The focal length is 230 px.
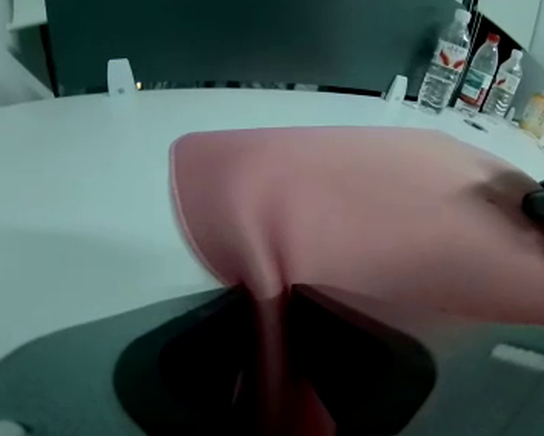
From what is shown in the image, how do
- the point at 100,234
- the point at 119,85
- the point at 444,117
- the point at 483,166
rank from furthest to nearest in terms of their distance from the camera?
the point at 444,117 > the point at 119,85 > the point at 483,166 > the point at 100,234

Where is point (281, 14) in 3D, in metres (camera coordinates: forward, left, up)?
(0.267, -0.017, 0.304)

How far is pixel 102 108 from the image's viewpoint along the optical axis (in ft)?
0.85

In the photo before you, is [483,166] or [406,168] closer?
[406,168]

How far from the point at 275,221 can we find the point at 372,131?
19.5cm

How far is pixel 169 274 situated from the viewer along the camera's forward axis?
12.7 cm

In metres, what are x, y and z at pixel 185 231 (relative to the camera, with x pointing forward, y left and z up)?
(0.141, 0.054, -0.009)

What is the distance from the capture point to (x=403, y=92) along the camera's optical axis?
0.41 metres

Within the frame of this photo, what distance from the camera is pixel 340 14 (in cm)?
28.0

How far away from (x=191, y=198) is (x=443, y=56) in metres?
0.52

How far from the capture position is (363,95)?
414 mm

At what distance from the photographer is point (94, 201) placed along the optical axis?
5.93 inches

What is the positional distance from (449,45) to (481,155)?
0.23 metres

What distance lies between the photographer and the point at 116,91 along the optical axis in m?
0.28

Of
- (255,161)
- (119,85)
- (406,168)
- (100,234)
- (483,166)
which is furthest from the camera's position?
(119,85)

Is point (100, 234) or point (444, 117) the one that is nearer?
point (100, 234)

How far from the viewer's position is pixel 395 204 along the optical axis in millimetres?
166

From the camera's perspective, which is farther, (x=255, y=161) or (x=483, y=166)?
(x=483, y=166)

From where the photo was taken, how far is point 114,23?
0.22m

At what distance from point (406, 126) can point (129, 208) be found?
15.33 inches

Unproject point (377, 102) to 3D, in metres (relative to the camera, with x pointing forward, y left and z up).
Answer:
(0.399, -0.213, 0.224)

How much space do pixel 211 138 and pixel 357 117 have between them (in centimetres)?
23.4

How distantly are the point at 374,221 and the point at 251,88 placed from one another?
321mm
